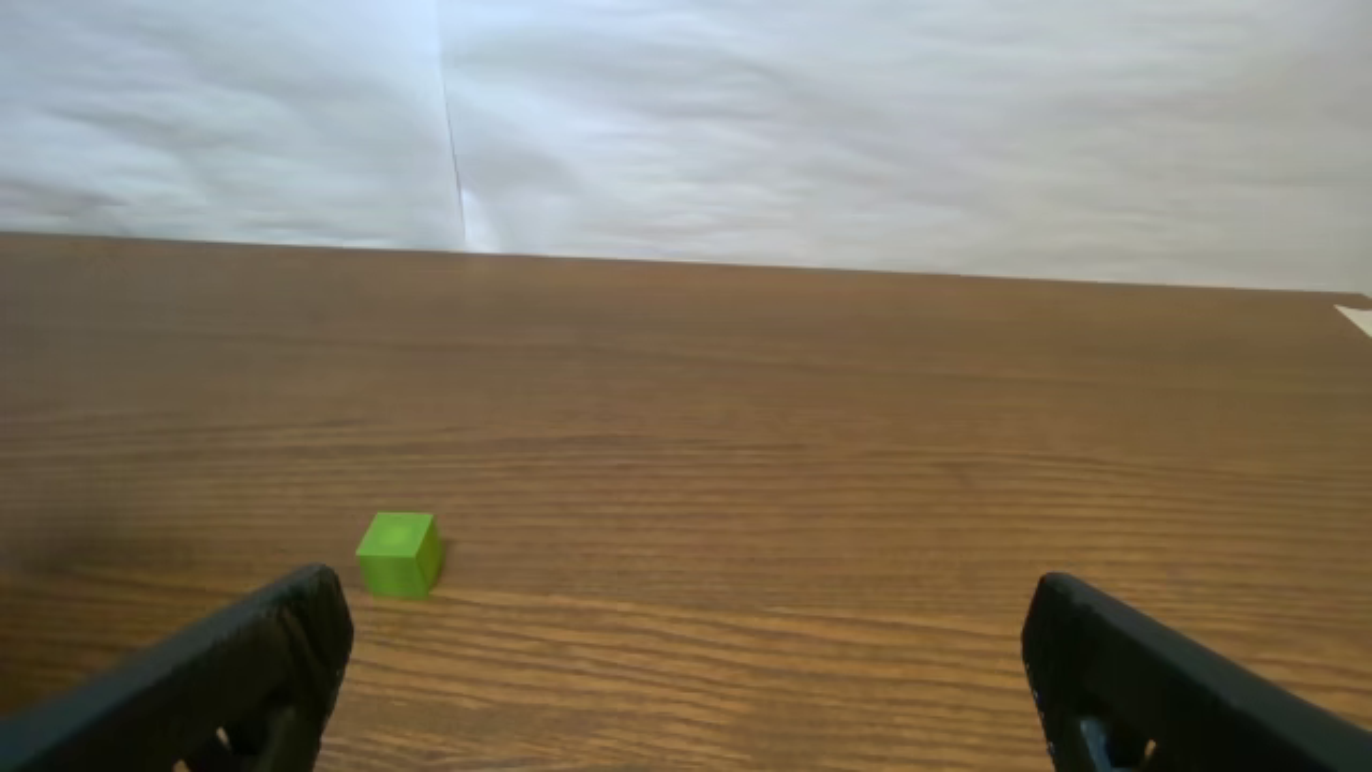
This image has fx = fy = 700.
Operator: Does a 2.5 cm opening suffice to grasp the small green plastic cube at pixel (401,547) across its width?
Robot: No.
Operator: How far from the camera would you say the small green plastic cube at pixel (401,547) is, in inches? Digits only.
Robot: 11.8
